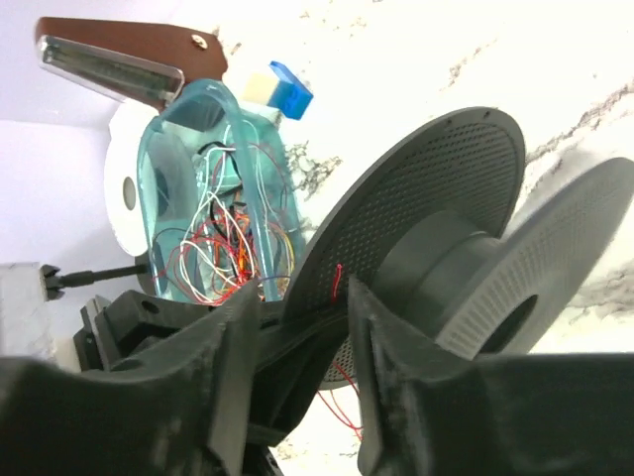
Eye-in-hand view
Operator: Does the TCP fall short of the dark grey perforated plastic spool at pixel 461,164 after 10 centimetres along its heading?
Robot: No.
Operator: Need the left-right offset of the dark grey perforated plastic spool at pixel 461,164 wrt the fingertips. Use a full sentence.
Robot: The lateral offset of the dark grey perforated plastic spool at pixel 461,164 from the gripper fingertips is 7.8 centimetres to the right.
Operator: Is the translucent teal plastic tub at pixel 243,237 within a radius of 18 centimetres around the gripper fingertips?
Robot: No.
